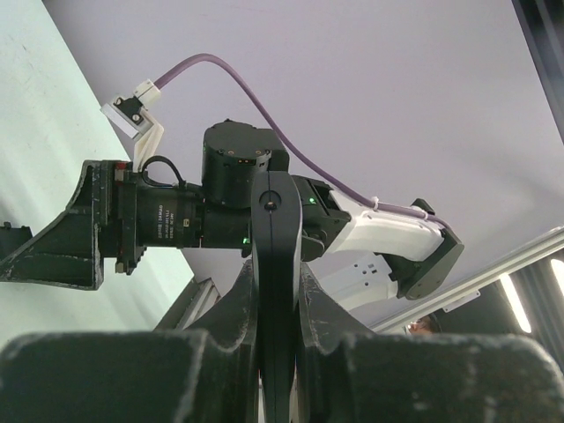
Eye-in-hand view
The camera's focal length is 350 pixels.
Operator: How much deeper does the point at [456, 22] sit in the image than the point at [286, 256]? (Unit: cm)
Robot: 68.9
Operator: Tell me the distance between the camera and the point at [463, 40]. (Unit: cm)
Robot: 77.7
Operator: I want to know how far the point at [199, 162] is from the camera. (Unit: cm)
Robot: 79.7
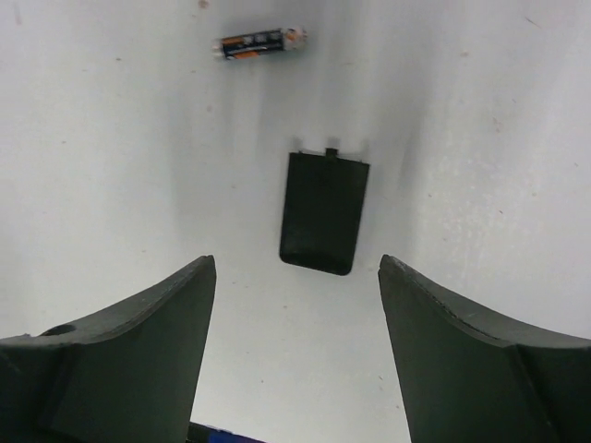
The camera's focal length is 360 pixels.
Operator: Tell me the distance between the camera and the point at [399, 362]. (Unit: cm)
Robot: 12.4
Operator: I want to know how far the point at [408, 353] is from the camera. (Unit: cm)
Robot: 11.3
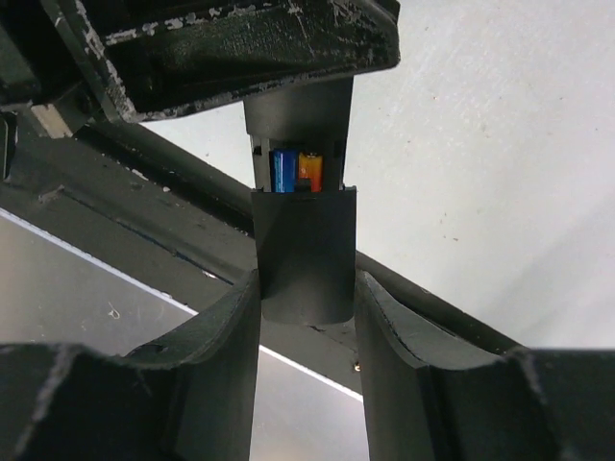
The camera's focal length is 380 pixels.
Operator: Tell me the distance between the camera and the point at [383, 22]. (Unit: cm)
Robot: 6.9
Operator: I want to know how far the point at [581, 85] is from the camera. (Unit: cm)
Robot: 23.8
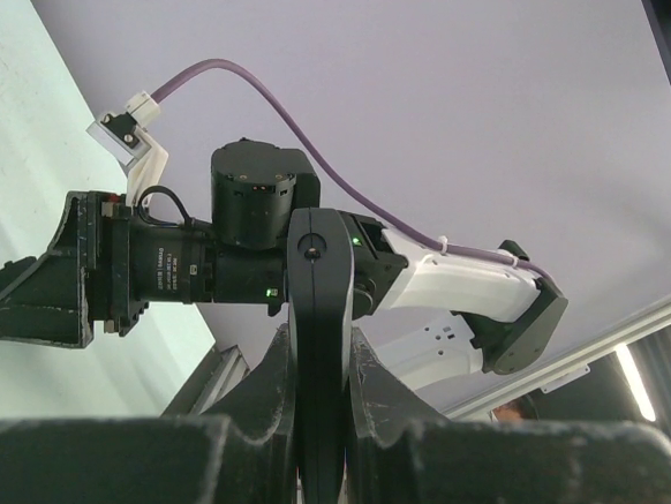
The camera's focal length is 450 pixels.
Operator: Tell me the distance between the camera and the point at [195, 226]. (Unit: cm)
Robot: 32.9
Operator: I want to know how far the point at [475, 285] is from the camera. (Unit: cm)
Robot: 42.3
